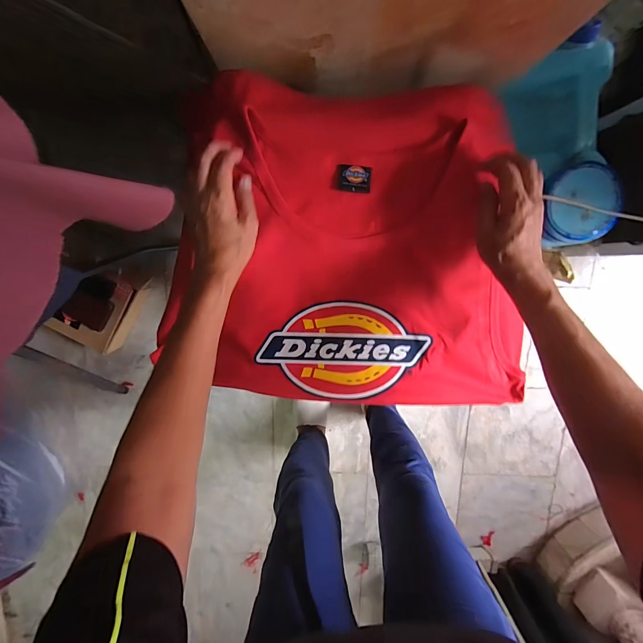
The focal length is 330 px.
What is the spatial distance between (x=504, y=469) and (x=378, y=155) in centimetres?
108.9

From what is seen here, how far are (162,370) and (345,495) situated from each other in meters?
0.95

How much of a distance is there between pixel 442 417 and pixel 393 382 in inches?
25.96

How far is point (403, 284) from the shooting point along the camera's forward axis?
0.44 m

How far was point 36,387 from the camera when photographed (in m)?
0.97

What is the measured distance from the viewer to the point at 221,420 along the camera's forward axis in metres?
1.02

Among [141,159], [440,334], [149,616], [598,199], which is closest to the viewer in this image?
[149,616]

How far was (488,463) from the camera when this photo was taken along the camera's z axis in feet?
3.50

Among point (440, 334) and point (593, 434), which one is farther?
point (440, 334)

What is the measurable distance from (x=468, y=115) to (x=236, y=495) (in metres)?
1.14

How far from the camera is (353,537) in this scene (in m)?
1.10

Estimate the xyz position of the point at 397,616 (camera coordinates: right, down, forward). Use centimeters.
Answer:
(11.0, 42.4, 47.9)

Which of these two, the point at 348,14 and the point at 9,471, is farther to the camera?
the point at 9,471

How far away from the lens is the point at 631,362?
110.5cm

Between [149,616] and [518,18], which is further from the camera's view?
[518,18]

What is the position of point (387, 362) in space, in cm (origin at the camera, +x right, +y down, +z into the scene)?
(9.1, 5.7, 46.3)

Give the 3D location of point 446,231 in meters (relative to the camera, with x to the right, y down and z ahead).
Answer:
(0.156, -0.112, 0.416)

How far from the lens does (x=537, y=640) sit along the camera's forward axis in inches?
34.63

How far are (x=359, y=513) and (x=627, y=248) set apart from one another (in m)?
1.01

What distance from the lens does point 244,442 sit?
103.2cm

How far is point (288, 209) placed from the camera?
413mm

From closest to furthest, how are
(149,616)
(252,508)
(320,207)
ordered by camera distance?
1. (149,616)
2. (320,207)
3. (252,508)

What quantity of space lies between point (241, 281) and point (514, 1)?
393mm
